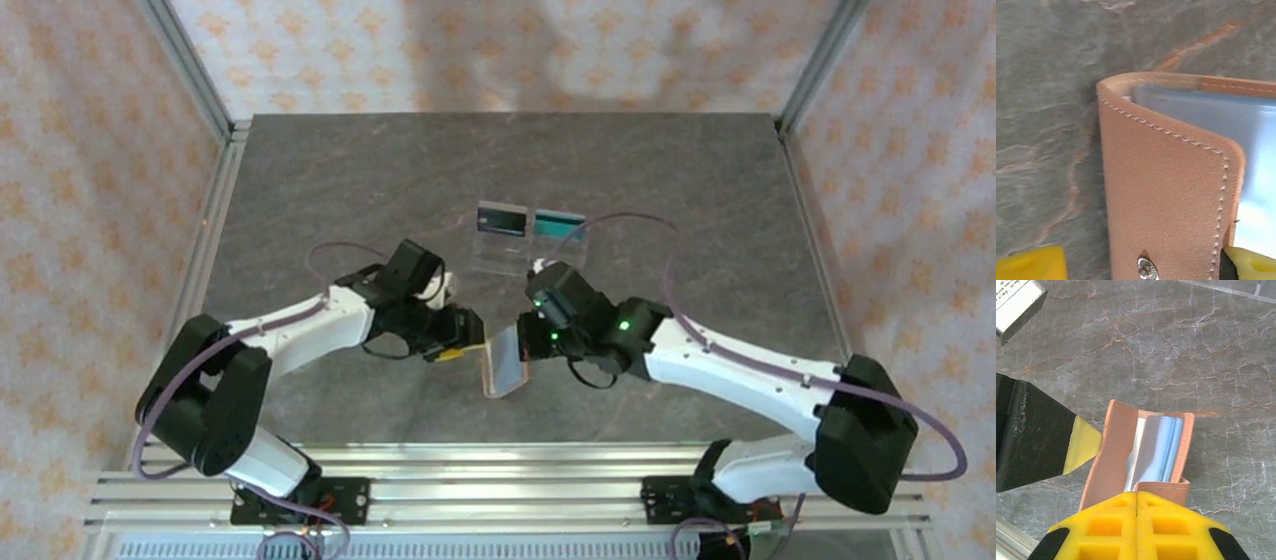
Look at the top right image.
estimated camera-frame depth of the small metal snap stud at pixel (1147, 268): 0.118 m
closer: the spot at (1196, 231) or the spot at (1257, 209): the spot at (1196, 231)
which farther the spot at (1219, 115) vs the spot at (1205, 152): the spot at (1219, 115)
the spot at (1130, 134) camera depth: 0.105 m
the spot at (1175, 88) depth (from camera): 0.123 m
